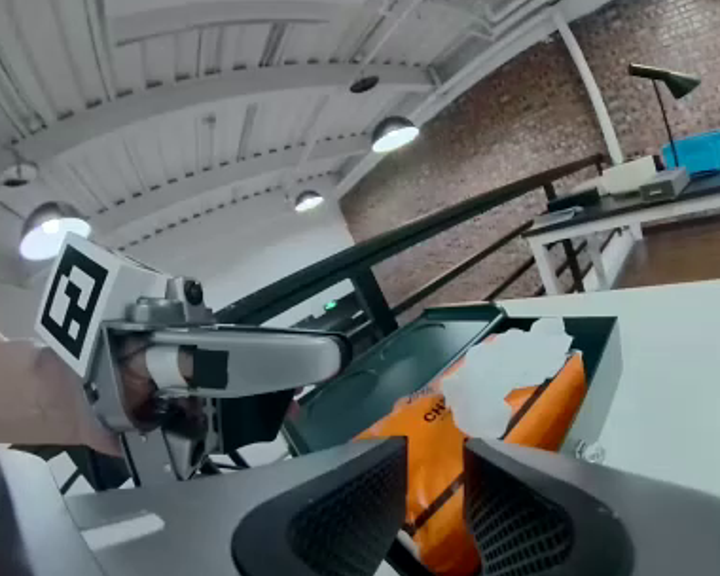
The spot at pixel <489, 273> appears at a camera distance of 3.8 meters.
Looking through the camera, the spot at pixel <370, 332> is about 0.8 meters away.
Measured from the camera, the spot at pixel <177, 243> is 4.8 meters away.
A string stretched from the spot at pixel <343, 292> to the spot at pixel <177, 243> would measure 3.3 meters.
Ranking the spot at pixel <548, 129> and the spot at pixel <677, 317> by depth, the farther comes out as the spot at pixel <548, 129>.
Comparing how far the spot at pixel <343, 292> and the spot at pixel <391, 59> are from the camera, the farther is the spot at pixel <343, 292>.
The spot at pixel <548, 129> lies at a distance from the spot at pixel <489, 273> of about 2.1 meters.
